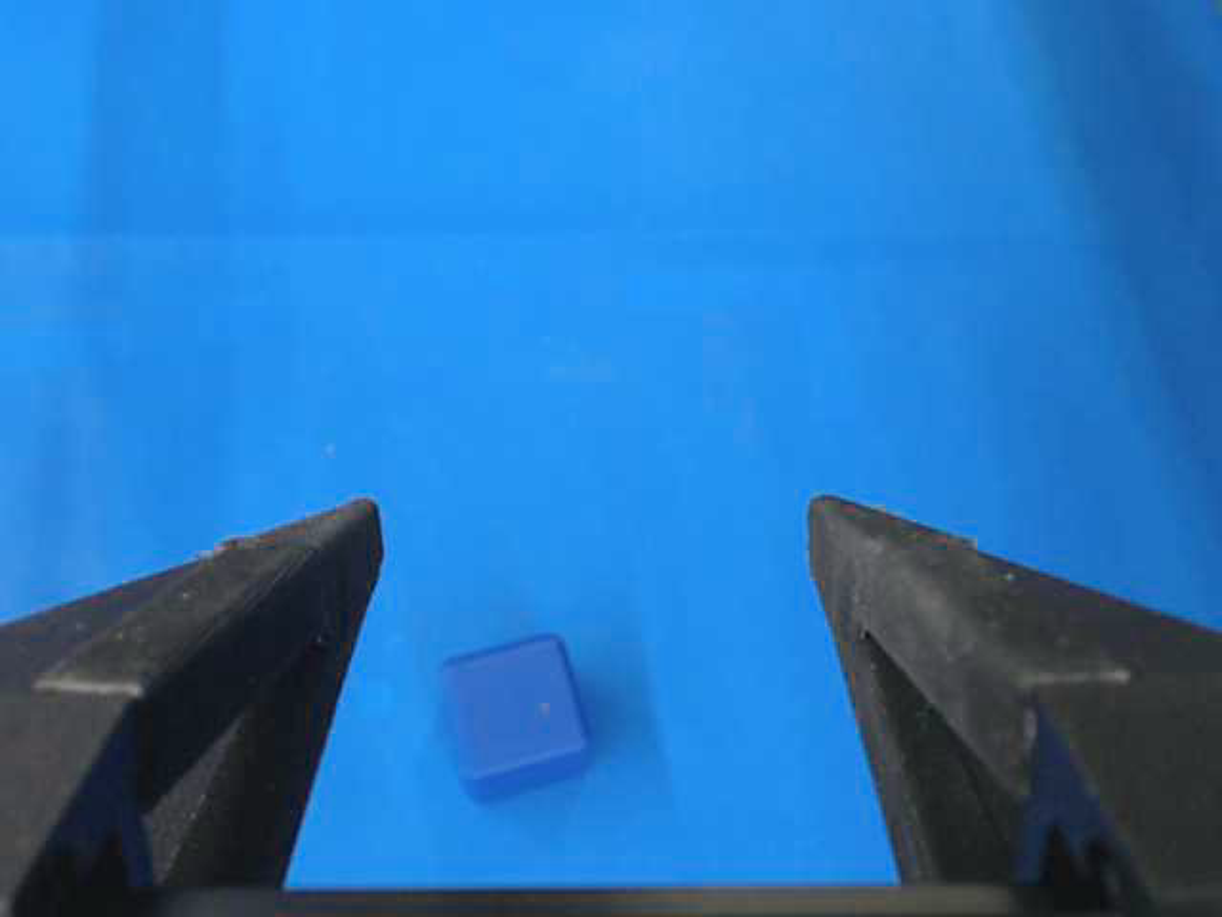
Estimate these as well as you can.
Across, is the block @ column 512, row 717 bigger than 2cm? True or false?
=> true
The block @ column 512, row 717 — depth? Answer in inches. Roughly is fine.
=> Around 15in.
